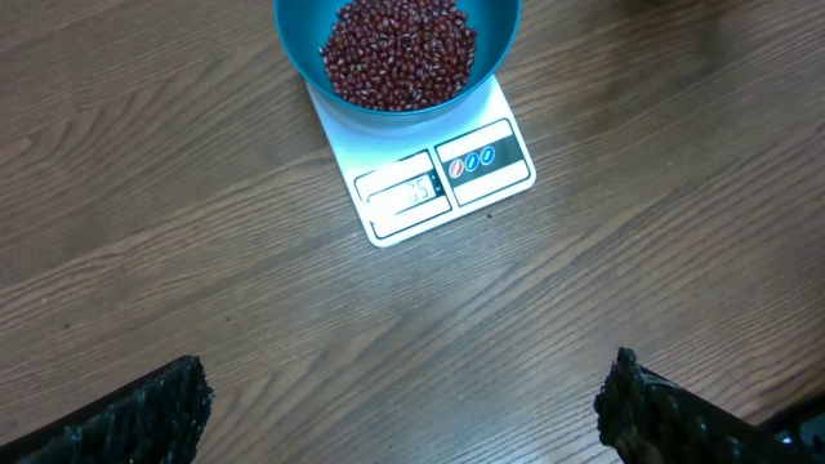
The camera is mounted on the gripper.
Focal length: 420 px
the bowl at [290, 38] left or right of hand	Left.
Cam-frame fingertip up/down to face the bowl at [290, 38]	Up.
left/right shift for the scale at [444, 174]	Right: 2.6 cm.
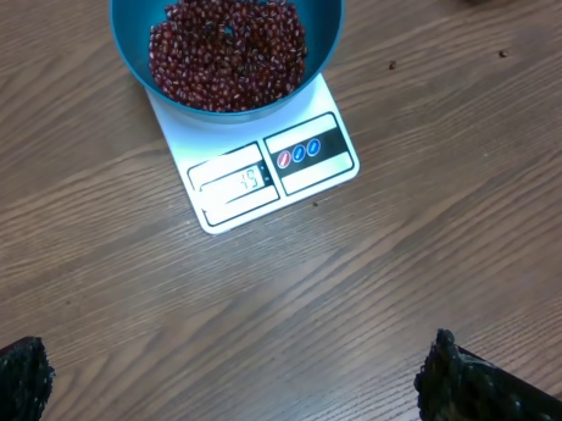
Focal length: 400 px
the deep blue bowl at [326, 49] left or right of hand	Right.
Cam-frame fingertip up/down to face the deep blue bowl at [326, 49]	Up.
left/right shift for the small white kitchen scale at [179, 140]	Left: 5.7 cm.
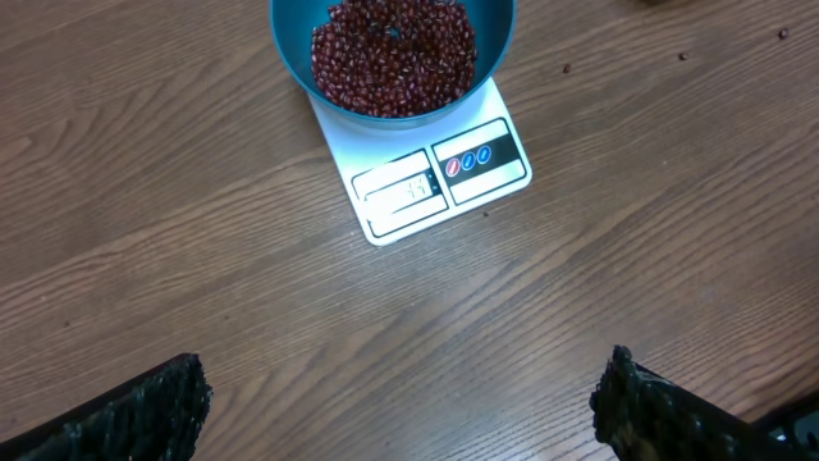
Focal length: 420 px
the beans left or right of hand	Left.
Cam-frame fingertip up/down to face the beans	Up.
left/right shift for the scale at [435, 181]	Right: 2.1 cm.
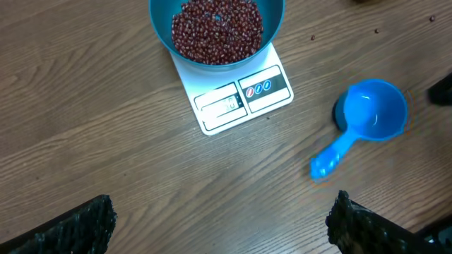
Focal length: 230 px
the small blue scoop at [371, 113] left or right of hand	Right.
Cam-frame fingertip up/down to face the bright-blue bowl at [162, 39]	Up.
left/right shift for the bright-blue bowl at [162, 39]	Left: 7.7 cm.
